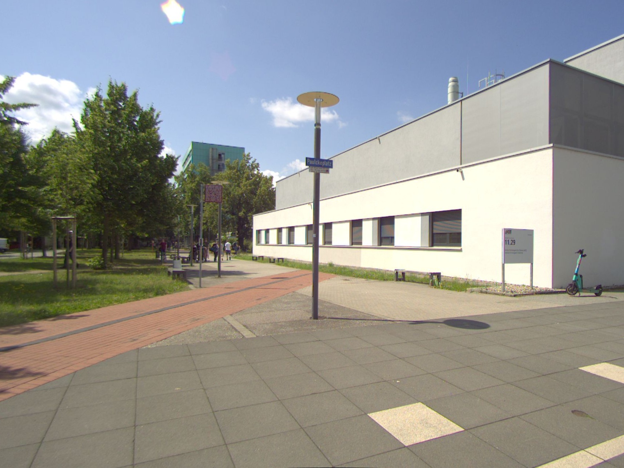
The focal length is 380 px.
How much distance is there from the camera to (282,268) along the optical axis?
72.4 ft

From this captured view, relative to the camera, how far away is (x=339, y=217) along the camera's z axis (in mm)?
24699

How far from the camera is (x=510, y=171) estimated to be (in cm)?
1296

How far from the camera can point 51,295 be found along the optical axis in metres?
9.94

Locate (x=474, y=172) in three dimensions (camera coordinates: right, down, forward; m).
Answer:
(6.25, -2.30, 14.48)

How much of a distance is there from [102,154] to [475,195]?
59.4 ft

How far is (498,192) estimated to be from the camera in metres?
13.4

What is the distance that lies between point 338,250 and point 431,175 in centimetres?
947

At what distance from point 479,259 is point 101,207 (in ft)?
58.9

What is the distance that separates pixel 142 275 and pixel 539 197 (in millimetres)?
14775

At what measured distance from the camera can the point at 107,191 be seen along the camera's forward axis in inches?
735

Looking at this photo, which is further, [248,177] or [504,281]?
[248,177]

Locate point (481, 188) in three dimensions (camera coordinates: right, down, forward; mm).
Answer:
(6398, -1641, 14117)

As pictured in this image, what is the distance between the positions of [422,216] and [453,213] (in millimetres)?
1840

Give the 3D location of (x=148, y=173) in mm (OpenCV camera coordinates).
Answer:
(-7902, -2803, 19174)

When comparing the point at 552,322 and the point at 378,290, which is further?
the point at 378,290

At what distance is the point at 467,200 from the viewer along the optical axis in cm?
1479

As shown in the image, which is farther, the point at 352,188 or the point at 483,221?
the point at 352,188

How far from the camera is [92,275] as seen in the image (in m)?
15.6

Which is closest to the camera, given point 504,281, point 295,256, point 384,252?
point 504,281

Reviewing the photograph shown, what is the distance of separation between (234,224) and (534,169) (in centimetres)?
5145

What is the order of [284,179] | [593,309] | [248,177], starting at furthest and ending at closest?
[248,177] → [284,179] → [593,309]

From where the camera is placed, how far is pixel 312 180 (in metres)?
7.10
